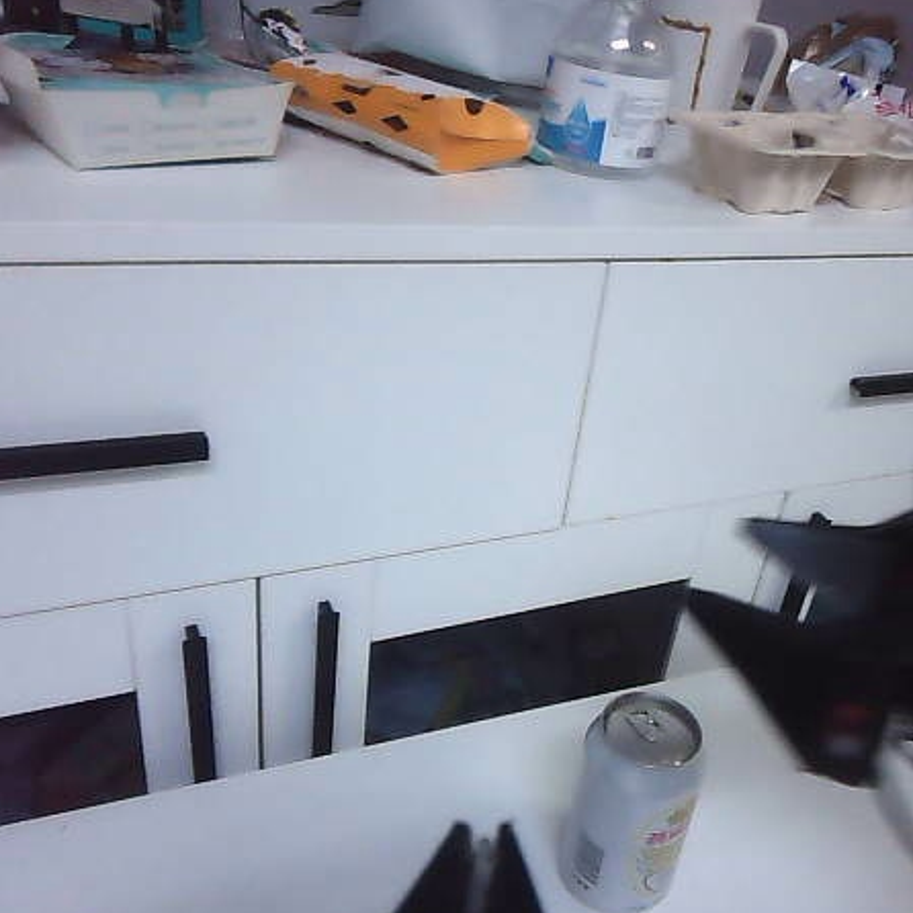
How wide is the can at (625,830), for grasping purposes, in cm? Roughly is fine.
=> 6
